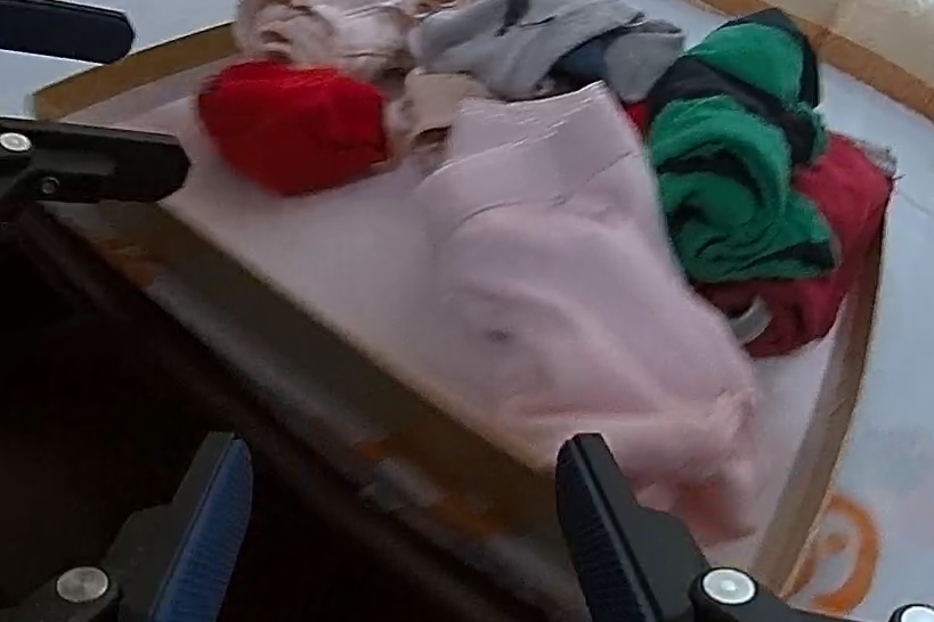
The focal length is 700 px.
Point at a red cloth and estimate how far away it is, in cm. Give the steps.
Location: (292, 128)
Edge pixels: (210, 136), (382, 112)
Size in pixels = √((382 - 210)² + (136 - 112)²) = 174 px
Actual size ≈ 6.9 cm
Depth = focal length · actual size / size in pixels = 700 · 6.9 / 174 = 27.8 cm
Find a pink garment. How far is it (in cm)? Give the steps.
Location: (559, 271)
Edge pixels: (488, 376), (683, 280)
Size in pixels = √((683 - 488)² + (376 - 280)²) = 217 px
Actual size ≈ 6.2 cm
Depth = focal length · actual size / size in pixels = 700 · 6.2 / 217 = 20.0 cm
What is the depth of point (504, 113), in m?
0.232
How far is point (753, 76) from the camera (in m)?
0.231
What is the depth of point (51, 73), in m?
0.329
